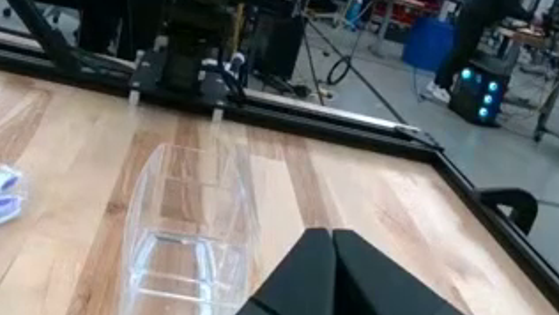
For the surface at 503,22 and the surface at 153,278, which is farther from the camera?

the surface at 503,22

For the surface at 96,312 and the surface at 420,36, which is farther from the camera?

the surface at 420,36

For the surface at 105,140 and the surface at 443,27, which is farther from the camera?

the surface at 443,27

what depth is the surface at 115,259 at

approx. 40.8 centimeters

